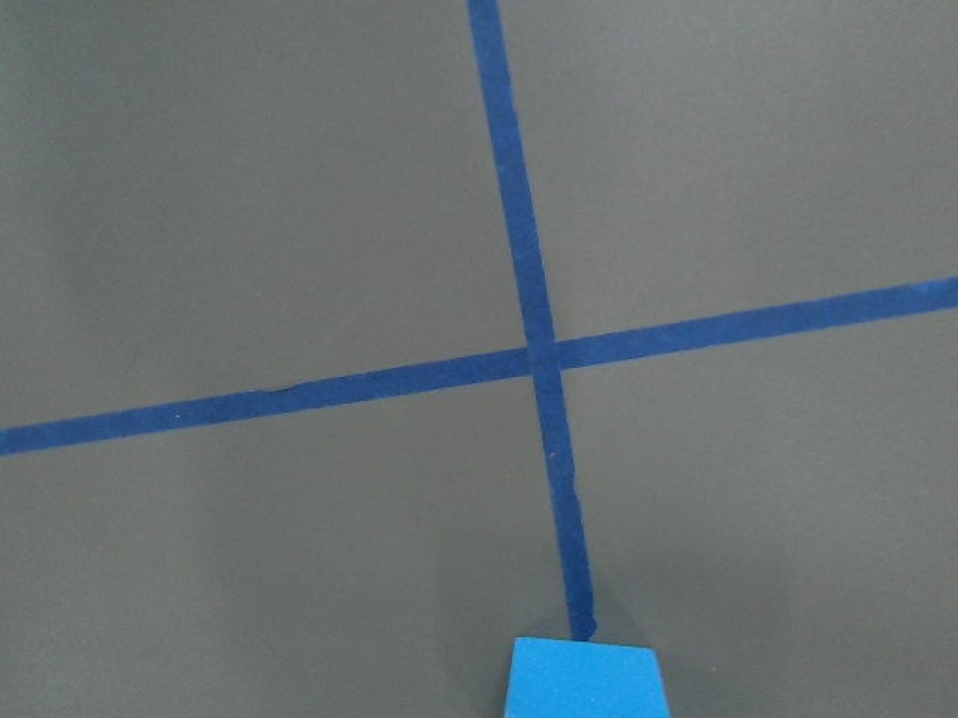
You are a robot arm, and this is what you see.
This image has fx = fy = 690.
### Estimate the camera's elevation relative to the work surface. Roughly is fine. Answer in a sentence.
The camera is 24 centimeters above the work surface.

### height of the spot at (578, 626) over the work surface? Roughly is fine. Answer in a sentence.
The spot at (578, 626) is 0 centimeters above the work surface.

